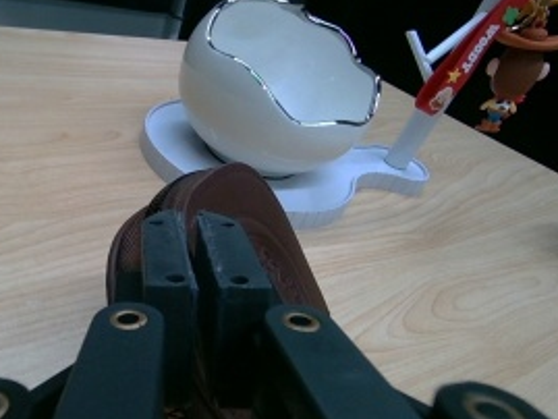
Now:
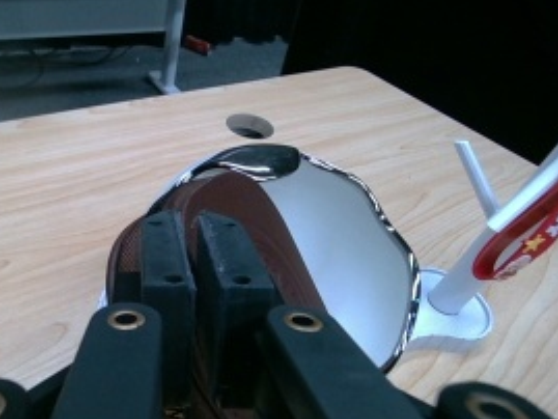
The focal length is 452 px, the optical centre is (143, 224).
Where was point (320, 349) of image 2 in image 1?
on the gripper
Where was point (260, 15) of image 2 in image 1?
hidden
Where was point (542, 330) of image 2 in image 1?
[463, 196]
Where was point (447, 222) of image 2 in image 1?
hidden
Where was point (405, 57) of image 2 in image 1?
hidden
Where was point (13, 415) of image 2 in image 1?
on the gripper
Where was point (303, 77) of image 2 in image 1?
hidden
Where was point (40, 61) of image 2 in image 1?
hidden
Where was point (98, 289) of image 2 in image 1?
[139, 121]
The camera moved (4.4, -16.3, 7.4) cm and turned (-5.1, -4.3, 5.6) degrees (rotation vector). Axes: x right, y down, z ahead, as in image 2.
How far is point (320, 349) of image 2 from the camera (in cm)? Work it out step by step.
In image 1: it moves with the camera, so can't triangulate
Estimated depth ≈ 6.3 cm
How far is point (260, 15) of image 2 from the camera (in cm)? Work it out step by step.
In image 1: hidden, so can't triangulate
Estimated depth ≈ 241.7 cm
